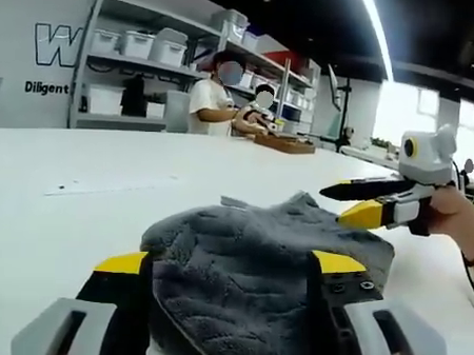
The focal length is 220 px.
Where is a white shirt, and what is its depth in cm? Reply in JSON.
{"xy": [208, 94], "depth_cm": 150.6}
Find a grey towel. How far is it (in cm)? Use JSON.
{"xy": [229, 268], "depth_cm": 13.8}
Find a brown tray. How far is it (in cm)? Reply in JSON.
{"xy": [290, 145], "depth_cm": 113.5}
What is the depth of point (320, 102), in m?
5.400
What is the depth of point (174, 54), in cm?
202.8
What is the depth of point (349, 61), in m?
4.495
